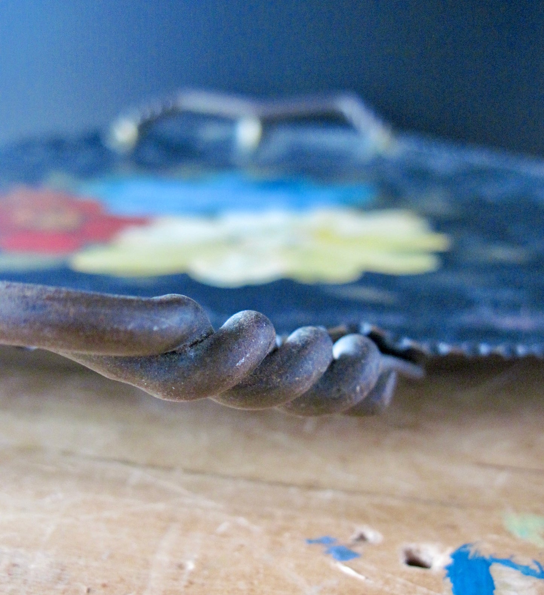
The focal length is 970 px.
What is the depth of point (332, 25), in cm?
44.5
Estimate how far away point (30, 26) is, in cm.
46.4
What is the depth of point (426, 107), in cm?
44.8
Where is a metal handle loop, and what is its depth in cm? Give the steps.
Position in the image: (248, 115)
Opposite edges: (110, 127), (371, 113)
Size in the image = √((371 - 110)² + (127 - 113)²) = 261 px
Actual size ≈ 11.5 cm
Depth = focal length · actual size / size in the image = 970 · 11.5 / 261 = 42.7 cm
